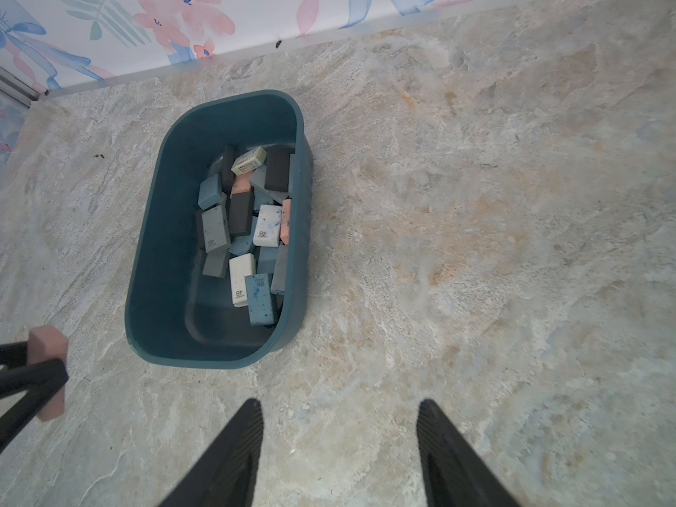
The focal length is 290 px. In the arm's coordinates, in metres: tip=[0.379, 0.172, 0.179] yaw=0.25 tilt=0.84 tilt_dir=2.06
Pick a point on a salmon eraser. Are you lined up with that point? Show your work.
Salmon eraser: at (45, 339)
Spot straight below the gripper: (393, 384)
Offset right in the picture ≈ -0.171 m
Offset up in the picture ≈ 0.026 m
Picture right, in the arm's axes = (cos(yaw), sin(yaw)) = (cos(0.25), sin(0.25)) = (0.969, 0.247)
Picture up, in the arm's axes = (-sin(yaw), cos(yaw)) = (-0.247, 0.969)
Move = offset right × picture right + offset up × picture up = -0.171 × (0.969, 0.247) + 0.026 × (-0.247, 0.969) = (-0.172, -0.017) m
Target = tip + move = (0.379, 0.172) + (-0.172, -0.017) = (0.207, 0.155) m
Length of the move = √((-0.172)² + (-0.017)²) = 0.173 m
Lined up (within 0.02 m)? 0.173 ≥ 0.02, so no
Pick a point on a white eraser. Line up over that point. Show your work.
White eraser: at (268, 229)
Spot straight below the gripper: (393, 384)
Offset right in the picture ≈ -0.115 m
Offset up in the picture ≈ 0.135 m
Picture right, in the arm's axes = (cos(yaw), sin(yaw)) = (cos(0.25), sin(0.25)) = (0.969, 0.247)
Picture up, in the arm's axes = (-sin(yaw), cos(yaw)) = (-0.247, 0.969)
Move = offset right × picture right + offset up × picture up = -0.115 × (0.969, 0.247) + 0.135 × (-0.247, 0.969) = (-0.145, 0.102) m
Target = tip + move = (0.379, 0.172) + (-0.145, 0.102) = (0.234, 0.274) m
Length of the move = √((-0.145)² + 0.102²) = 0.177 m
Already lined up (within 0.02 m)? 0.177 ≥ 0.02, so no
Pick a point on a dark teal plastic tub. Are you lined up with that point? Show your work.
Dark teal plastic tub: at (186, 328)
Spot straight below the gripper: (393, 384)
Offset right in the picture ≈ -0.210 m
Offset up in the picture ≈ 0.046 m
Picture right, in the arm's axes = (cos(yaw), sin(yaw)) = (cos(0.25), sin(0.25)) = (0.969, 0.247)
Picture up, in the arm's axes = (-sin(yaw), cos(yaw)) = (-0.247, 0.969)
Move = offset right × picture right + offset up × picture up = -0.210 × (0.969, 0.247) + 0.046 × (-0.247, 0.969) = (-0.215, -0.007) m
Target = tip + move = (0.379, 0.172) + (-0.215, -0.007) = (0.164, 0.165) m
Length of the move = √((-0.215)² + (-0.007)²) = 0.215 m
Lined up (within 0.02 m)? 0.215 ≥ 0.02, so no
